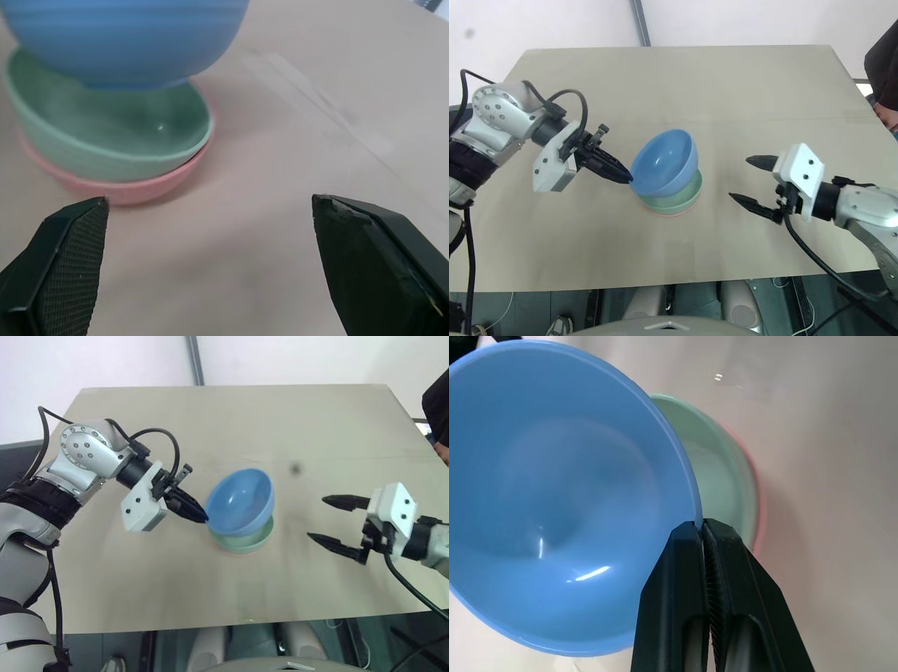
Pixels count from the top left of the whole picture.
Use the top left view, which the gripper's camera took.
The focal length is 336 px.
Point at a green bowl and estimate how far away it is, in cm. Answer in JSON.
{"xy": [75, 141], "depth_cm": 17.0}
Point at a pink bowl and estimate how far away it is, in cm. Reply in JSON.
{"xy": [136, 189], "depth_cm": 19.7}
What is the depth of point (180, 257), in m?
0.226
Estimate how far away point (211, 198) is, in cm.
26.4
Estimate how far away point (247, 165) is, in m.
0.293
